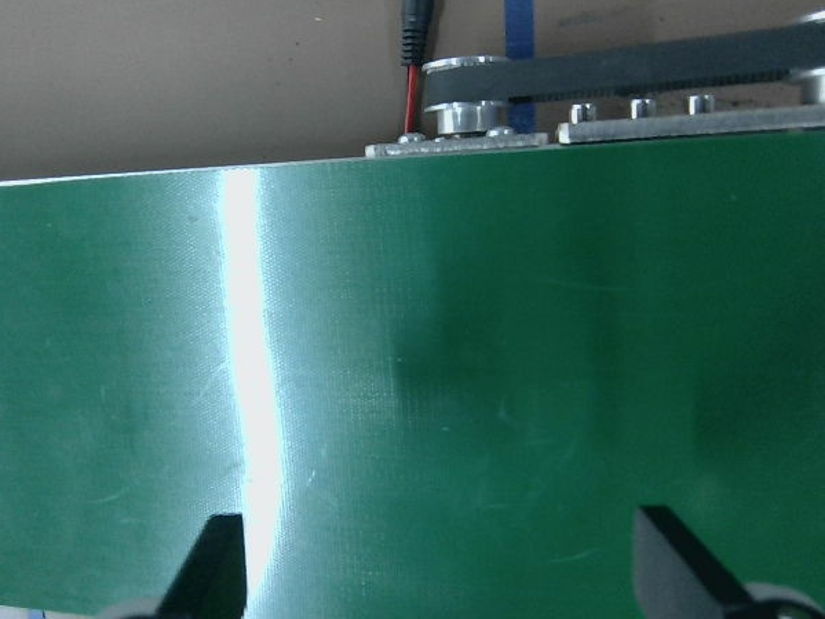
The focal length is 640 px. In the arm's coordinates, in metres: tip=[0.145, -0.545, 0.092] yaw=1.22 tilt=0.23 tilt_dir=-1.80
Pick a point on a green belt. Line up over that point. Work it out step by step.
Green belt: at (522, 372)
Where the gripper would land: (451, 476)
Gap right in the picture ~ 0.020 m
Gap up in the picture ~ 0.032 m
Picture right, in the arm's axes = (cos(yaw), sin(yaw)) = (cos(1.22), sin(1.22)) = (0.344, 0.939)
Picture up, in the arm's axes = (-sin(yaw), cos(yaw)) = (-0.939, 0.344)
Move = gap right * picture right + gap up * picture up = 0.020 * (0.344, 0.939) + 0.032 * (-0.939, 0.344) = (-0.023, 0.030) m
Goal = tip + move = (0.145, -0.545) + (-0.023, 0.030) = (0.122, -0.515) m
Length of the move = sqrt((-0.023)**2 + 0.030**2) = 0.038 m
Lined up before moving (within 0.02 m)? 0.038 >= 0.02, so no
